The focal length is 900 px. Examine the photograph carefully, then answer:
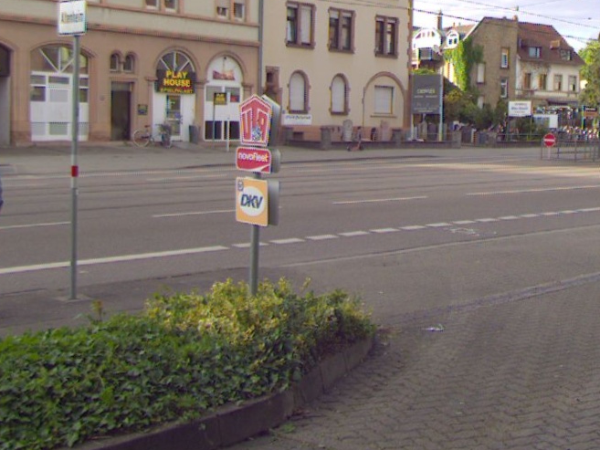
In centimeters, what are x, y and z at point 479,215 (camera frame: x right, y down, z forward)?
(327, -16, 1606)

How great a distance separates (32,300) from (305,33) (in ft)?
132

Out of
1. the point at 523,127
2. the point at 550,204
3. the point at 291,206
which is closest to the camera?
the point at 291,206

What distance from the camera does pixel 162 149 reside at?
3543 cm

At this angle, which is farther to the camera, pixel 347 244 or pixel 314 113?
pixel 314 113

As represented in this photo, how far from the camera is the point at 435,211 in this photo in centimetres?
1663

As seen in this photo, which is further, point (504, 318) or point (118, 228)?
point (118, 228)

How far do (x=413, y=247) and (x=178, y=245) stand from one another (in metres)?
3.18

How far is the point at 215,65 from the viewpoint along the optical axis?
4305cm

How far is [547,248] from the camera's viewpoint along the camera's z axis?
40.4 feet

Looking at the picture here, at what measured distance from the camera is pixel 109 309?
805cm

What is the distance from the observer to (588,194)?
67.4ft

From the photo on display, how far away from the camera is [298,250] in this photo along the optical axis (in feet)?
40.1

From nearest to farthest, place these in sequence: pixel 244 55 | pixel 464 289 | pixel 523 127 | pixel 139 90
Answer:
pixel 464 289 < pixel 139 90 < pixel 244 55 < pixel 523 127

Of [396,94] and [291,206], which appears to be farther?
[396,94]

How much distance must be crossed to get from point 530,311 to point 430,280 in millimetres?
1791

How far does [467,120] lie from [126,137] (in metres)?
28.3

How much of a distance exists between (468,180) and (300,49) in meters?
24.7

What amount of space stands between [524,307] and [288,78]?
3909 centimetres

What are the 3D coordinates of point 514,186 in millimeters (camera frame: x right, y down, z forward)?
(5394, -919, 22155)

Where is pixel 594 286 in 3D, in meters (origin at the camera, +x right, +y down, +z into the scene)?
(3.10, 0.62, 9.31)

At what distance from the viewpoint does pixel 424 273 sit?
10282 mm

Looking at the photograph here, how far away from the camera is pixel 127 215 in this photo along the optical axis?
14.9m
